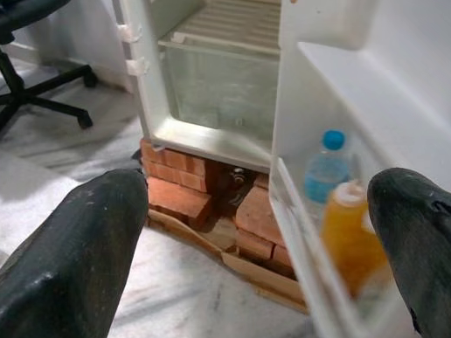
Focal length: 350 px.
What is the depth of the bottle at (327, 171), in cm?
53.0
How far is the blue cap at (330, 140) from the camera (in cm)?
50.9
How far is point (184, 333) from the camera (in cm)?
78.6
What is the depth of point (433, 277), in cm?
7.2
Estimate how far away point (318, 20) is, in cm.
45.9
